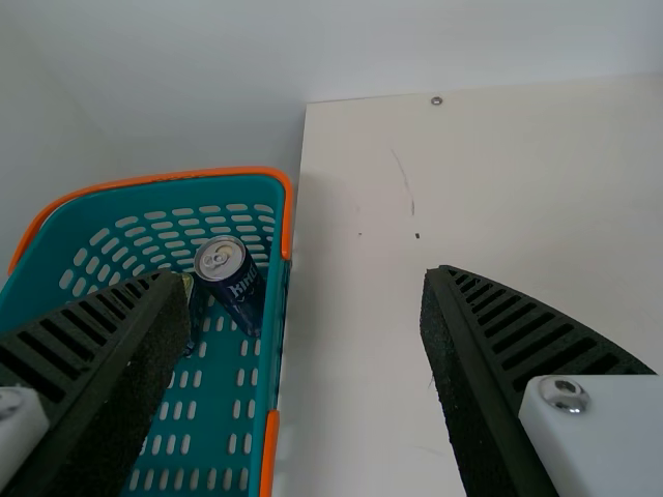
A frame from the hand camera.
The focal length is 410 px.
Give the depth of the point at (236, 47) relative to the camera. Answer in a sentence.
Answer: The camera sees the point at (236, 47) at a depth of 48.3 cm.
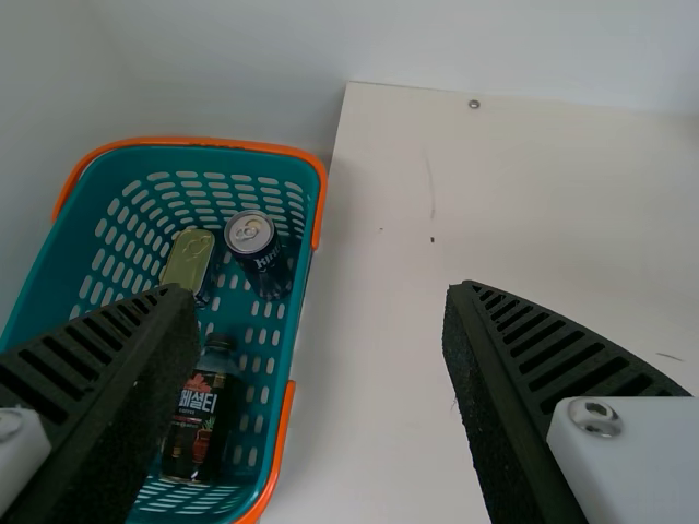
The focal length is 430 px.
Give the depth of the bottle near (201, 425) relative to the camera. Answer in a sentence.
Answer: The camera sees the bottle near (201, 425) at a depth of 46.4 cm.
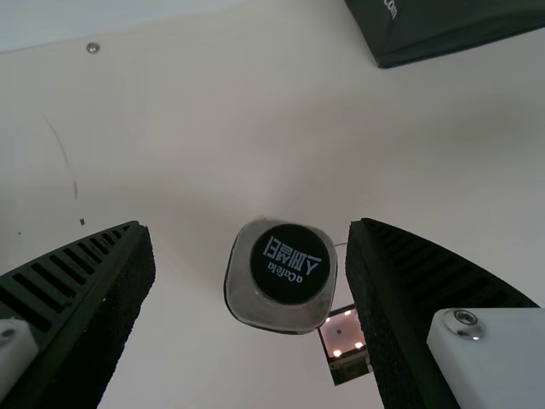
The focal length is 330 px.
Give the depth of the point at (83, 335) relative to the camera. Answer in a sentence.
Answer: The camera sees the point at (83, 335) at a depth of 7.1 cm.
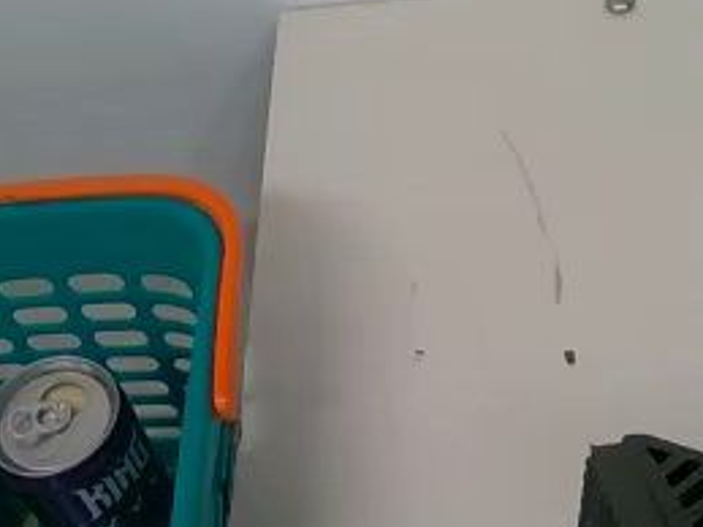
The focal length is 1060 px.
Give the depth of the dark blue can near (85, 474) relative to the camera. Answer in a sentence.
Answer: The camera sees the dark blue can near (85, 474) at a depth of 39.4 cm.
